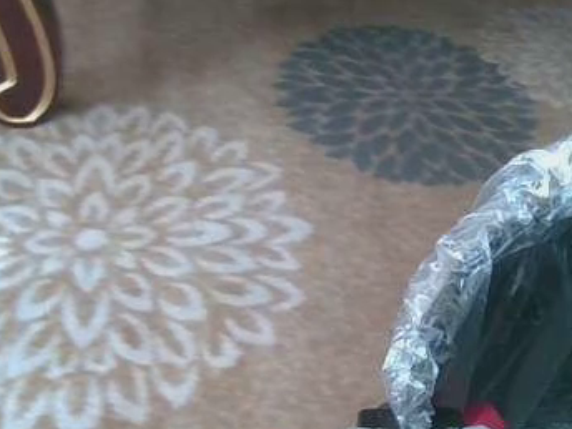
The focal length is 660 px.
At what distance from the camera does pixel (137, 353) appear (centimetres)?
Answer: 62.5 centimeters.
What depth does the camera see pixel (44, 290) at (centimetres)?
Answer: 67.2 centimeters.
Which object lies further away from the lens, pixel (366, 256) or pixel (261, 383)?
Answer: Pixel (366, 256).
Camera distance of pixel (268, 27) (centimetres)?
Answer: 104.3 centimeters.
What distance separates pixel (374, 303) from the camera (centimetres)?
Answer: 68.3 centimeters.
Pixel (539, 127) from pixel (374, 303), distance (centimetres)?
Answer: 42.3 centimeters.
